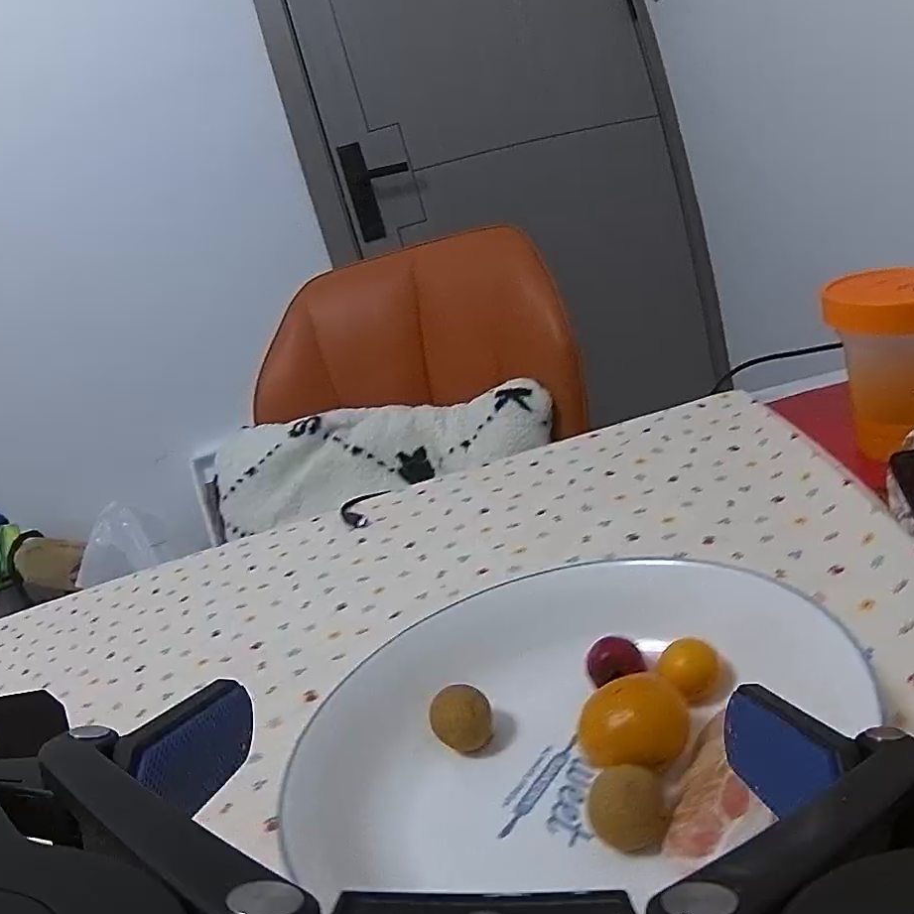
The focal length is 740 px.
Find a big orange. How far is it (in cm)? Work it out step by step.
Position in the image: (631, 720)
Edges: (580, 719), (689, 723)
Apparent span = √((689 - 580)² + (723 - 719)²) = 109 px
Physical span ≈ 3.7 cm
Depth = focal length × physical span / apparent span = 740 × 3.7 / 109 = 25.1 cm
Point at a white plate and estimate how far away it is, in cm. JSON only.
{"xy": [383, 810], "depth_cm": 25.9}
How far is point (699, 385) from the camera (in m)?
1.84
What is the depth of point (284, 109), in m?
1.48
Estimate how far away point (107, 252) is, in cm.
154.9
